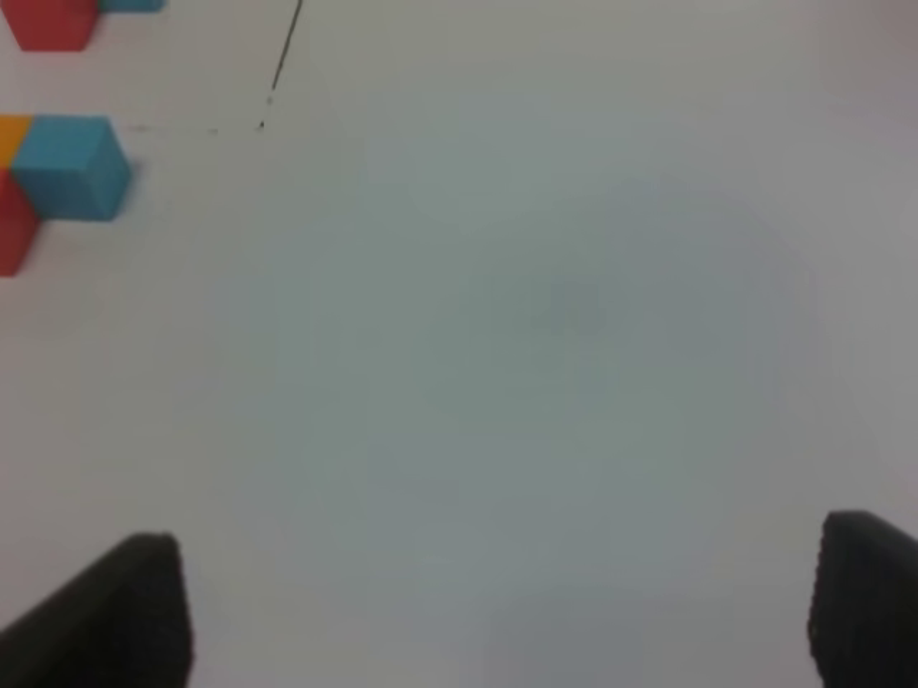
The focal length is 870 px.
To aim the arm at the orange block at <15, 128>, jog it 0.222 m left and 0.002 m up.
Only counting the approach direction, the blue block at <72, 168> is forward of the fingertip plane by 0.345 m.
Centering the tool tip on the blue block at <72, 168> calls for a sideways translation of 0.186 m left.
